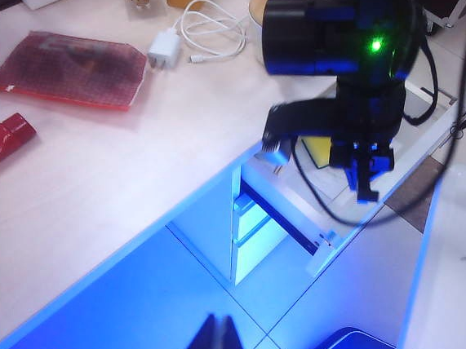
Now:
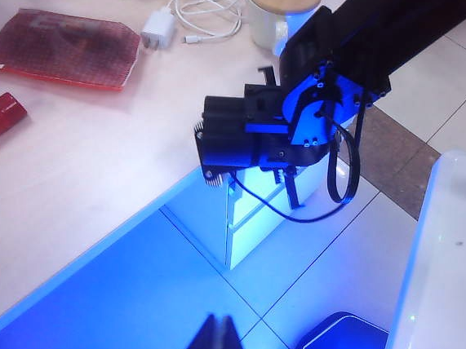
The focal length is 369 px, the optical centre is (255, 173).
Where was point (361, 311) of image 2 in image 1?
[368, 326]
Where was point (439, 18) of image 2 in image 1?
moved
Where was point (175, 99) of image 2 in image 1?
[181, 117]
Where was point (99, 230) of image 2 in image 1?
[106, 247]
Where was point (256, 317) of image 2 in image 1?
[262, 333]
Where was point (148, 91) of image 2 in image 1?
[155, 110]
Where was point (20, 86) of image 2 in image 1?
[30, 106]
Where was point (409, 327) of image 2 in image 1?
[416, 344]
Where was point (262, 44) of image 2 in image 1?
hidden
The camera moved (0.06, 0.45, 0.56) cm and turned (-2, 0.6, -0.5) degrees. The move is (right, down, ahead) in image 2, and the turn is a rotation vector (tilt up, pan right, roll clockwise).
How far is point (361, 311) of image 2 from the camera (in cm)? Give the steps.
Match in image 1: (368, 326)
Lens distortion: small
With the camera's turn undone = (368, 326) rotated by (2, -0.6, 0.5) degrees = (361, 312)
Shift in y = 312 − 311 = 1 px, too small to triangulate
Estimated depth ≈ 116.6 cm
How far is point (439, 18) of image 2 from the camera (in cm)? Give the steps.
Match in image 1: it moved, so can't triangulate
Estimated depth ≈ 21.4 cm
